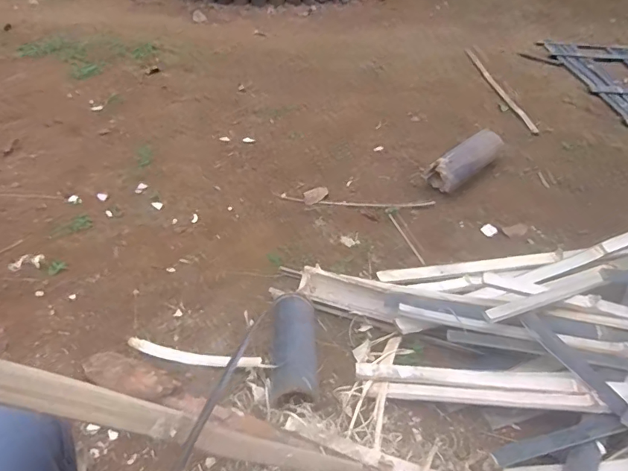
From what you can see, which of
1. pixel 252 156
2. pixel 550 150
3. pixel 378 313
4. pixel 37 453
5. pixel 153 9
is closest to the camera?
pixel 37 453

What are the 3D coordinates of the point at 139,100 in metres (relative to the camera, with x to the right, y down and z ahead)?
(-0.636, -0.490, 1.714)

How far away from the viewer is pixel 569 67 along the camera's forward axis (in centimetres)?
237.3

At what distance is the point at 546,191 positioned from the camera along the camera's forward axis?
4.940 ft

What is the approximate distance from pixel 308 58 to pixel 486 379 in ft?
5.560

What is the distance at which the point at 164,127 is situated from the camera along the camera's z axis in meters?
1.608

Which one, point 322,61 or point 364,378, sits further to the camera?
point 322,61

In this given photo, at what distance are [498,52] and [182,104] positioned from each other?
166.4 cm

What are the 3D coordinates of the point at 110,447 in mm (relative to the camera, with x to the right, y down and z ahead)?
(-342, 357, 791)

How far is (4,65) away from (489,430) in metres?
2.098

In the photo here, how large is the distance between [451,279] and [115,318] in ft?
2.567

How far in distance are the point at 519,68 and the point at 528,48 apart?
0.983 feet

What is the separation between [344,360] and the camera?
38.98 inches

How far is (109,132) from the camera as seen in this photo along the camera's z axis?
154.3cm

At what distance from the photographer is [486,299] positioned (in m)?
1.102

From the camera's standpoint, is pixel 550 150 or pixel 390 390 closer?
pixel 390 390

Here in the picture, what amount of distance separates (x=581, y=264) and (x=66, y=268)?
127.1 centimetres

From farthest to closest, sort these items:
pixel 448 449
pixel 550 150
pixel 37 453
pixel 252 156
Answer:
pixel 550 150 > pixel 252 156 > pixel 448 449 > pixel 37 453

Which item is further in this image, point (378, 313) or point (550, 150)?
point (550, 150)

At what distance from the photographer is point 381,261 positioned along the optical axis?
1221 mm

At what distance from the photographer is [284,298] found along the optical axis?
1019 mm

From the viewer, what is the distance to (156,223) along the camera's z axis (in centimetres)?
124.1

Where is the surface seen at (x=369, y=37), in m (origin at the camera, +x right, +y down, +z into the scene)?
(0.284, -1.019, 2.424)
